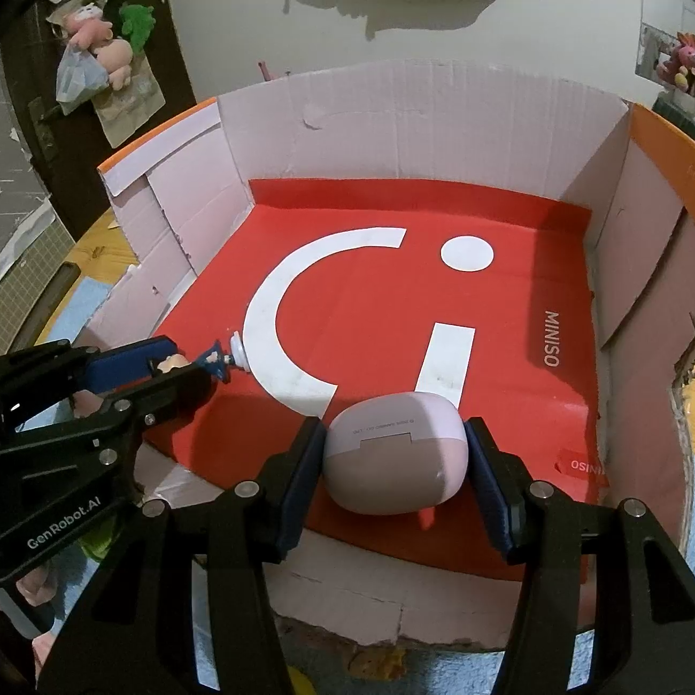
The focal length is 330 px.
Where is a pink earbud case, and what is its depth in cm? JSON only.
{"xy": [396, 460], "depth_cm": 9.7}
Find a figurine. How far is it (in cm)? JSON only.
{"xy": [215, 363], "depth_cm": 14.1}
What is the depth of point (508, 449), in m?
0.120
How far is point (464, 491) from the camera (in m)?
0.113
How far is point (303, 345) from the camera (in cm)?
16.0
